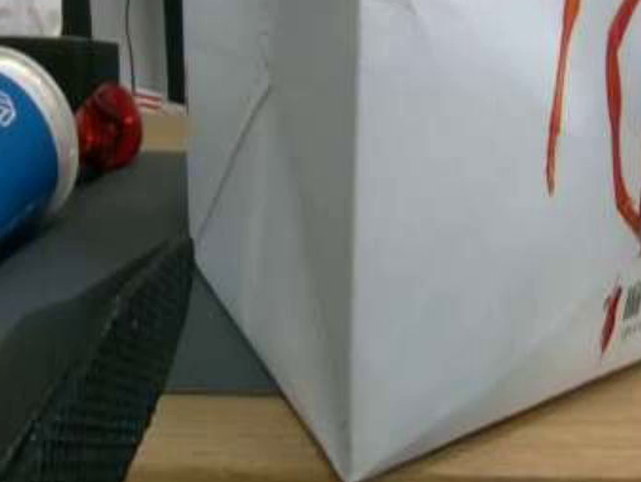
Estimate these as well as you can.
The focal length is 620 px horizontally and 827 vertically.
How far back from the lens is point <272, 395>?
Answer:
roughly 23.6 centimeters
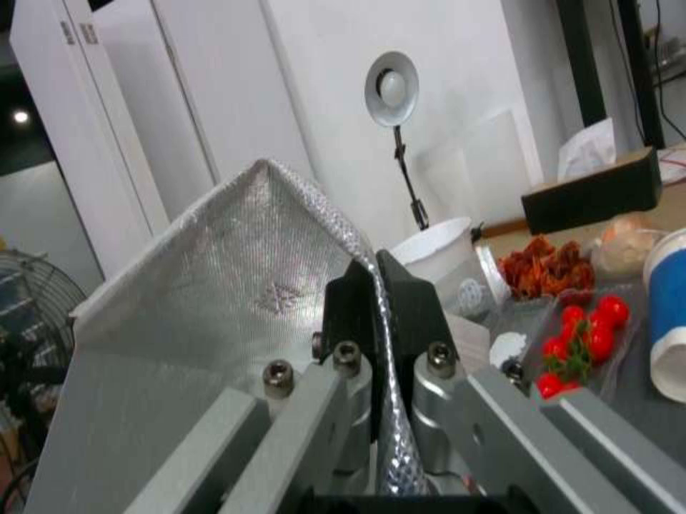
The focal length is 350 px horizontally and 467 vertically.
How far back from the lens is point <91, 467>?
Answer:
roughly 17.9 centimeters
